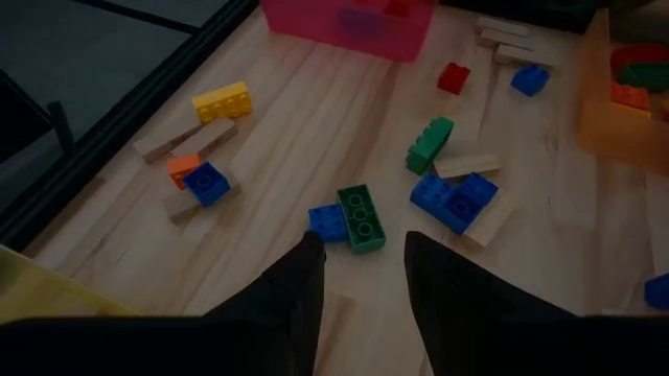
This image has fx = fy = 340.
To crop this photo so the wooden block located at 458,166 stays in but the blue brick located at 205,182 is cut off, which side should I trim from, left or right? left
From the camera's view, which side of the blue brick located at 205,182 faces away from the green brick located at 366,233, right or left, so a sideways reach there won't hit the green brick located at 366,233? left
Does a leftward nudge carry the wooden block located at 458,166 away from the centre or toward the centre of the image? toward the centre
